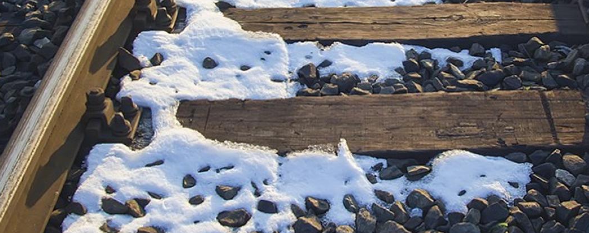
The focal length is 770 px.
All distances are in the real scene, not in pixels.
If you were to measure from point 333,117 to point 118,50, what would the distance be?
1.29m

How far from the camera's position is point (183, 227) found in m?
3.30

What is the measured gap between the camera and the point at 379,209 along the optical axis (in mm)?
3334

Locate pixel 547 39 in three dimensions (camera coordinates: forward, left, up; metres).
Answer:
(4.37, -1.44, 0.44)

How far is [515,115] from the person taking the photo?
3794 mm

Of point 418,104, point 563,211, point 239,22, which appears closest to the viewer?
point 563,211

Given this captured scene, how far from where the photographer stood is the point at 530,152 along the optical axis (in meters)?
3.62

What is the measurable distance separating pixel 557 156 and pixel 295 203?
1225 millimetres

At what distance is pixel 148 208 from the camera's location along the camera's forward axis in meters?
3.39

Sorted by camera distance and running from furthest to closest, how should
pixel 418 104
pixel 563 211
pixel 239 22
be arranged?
pixel 239 22 > pixel 418 104 > pixel 563 211

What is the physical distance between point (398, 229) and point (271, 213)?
0.56m

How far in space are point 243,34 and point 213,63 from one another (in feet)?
1.07

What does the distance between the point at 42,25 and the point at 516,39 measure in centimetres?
283

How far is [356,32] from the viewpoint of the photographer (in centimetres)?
452

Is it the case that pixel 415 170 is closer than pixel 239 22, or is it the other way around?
pixel 415 170

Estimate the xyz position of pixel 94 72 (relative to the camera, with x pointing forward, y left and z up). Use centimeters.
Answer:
(403, 105, 23)

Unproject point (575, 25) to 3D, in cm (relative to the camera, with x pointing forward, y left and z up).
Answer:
(442, -161, 52)

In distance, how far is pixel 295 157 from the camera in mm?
3629

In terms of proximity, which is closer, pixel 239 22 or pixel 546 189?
pixel 546 189

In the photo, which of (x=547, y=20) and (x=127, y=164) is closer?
(x=127, y=164)

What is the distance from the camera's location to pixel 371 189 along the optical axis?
11.4ft

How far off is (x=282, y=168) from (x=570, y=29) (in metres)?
1.96

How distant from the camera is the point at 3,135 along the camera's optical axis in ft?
12.8
